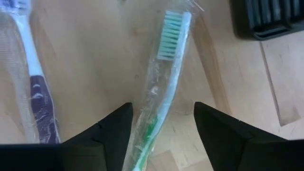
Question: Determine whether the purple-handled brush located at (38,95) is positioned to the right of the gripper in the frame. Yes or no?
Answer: no

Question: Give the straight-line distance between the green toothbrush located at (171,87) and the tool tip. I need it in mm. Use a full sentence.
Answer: From the fingertips, the distance to the green toothbrush located at (171,87) comes to 19 millimetres.

